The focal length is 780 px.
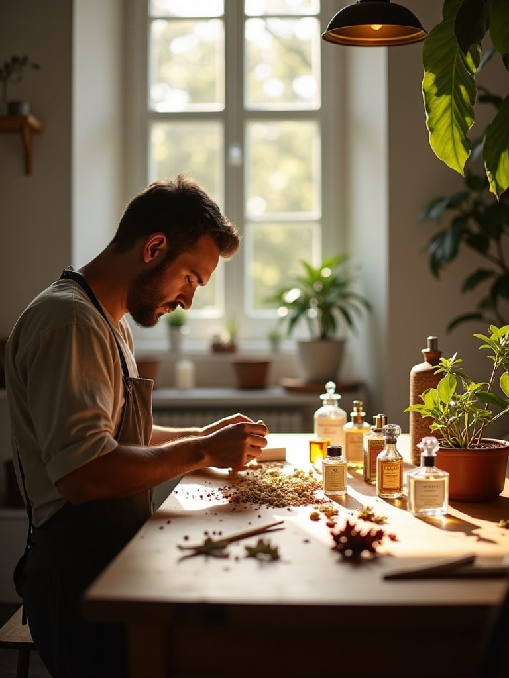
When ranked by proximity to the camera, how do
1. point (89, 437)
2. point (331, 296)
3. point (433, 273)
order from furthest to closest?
point (331, 296), point (433, 273), point (89, 437)

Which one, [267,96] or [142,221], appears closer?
[142,221]

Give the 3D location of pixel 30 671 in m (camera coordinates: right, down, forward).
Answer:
(-0.89, 1.32, 3.12)

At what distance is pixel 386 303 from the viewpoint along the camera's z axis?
144 inches

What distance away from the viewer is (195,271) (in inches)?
77.9

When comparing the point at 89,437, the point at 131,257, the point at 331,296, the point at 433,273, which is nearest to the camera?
the point at 89,437

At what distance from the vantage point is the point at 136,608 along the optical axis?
1143 mm

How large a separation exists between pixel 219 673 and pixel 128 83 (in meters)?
3.92

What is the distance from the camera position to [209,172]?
4539 millimetres

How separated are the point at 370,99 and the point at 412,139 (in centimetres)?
48

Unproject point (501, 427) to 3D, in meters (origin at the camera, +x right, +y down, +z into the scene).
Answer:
(1.00, 0.36, 3.18)

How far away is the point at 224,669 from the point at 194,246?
106 cm

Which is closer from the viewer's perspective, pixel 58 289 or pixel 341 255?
pixel 58 289

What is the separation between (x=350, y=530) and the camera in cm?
142

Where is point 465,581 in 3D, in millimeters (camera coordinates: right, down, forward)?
(334, 383, 1239)

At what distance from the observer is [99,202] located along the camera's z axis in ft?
13.5

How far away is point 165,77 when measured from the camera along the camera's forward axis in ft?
14.9

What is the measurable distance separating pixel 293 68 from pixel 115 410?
322cm

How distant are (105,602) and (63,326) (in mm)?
659

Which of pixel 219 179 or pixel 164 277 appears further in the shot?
pixel 219 179

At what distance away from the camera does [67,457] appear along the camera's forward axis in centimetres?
151

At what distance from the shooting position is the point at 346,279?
161 inches

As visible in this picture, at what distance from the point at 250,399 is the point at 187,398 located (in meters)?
0.31
